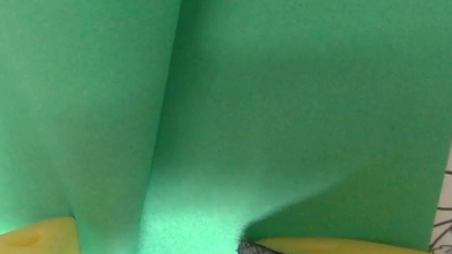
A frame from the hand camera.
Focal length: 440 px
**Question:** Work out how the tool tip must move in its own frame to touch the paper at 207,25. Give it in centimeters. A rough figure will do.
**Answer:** 0 cm right, 5 cm up, 0 cm back

